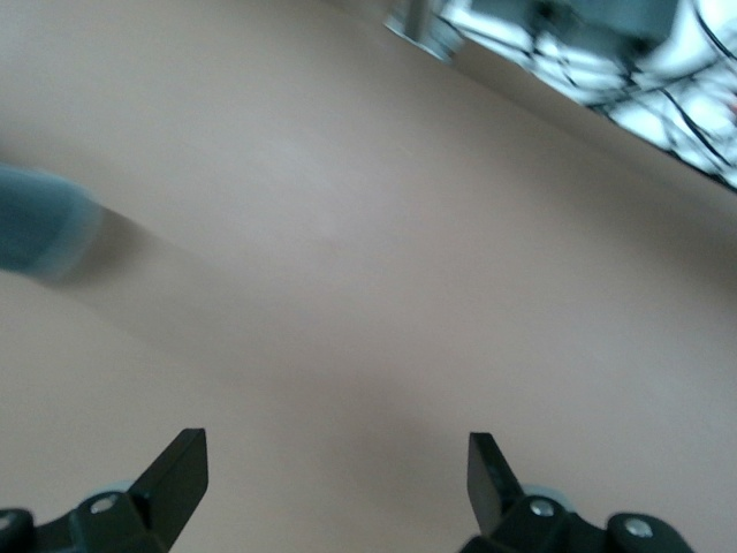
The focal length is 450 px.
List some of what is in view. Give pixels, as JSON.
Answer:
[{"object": "towel", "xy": [42, 235]}]

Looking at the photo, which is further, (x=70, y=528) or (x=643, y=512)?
(x=643, y=512)

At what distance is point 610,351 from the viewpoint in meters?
0.543

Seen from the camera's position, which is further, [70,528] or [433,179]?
[433,179]

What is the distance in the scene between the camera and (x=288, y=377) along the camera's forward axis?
0.541 meters

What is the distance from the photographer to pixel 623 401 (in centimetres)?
54.1

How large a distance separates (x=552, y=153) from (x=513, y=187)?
64 millimetres

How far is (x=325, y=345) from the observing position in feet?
1.778

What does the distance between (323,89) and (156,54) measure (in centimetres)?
21.3

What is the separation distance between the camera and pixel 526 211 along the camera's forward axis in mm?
546

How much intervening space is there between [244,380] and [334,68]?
15.74 inches

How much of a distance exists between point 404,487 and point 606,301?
1.101ft

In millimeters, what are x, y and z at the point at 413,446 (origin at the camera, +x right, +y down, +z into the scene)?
(52, 204, 540)

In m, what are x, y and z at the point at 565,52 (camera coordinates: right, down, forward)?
(0.242, -0.281, 0.549)

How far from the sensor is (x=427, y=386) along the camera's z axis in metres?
0.541

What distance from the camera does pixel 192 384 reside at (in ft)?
1.775

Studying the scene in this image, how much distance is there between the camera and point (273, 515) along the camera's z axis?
53.8 cm
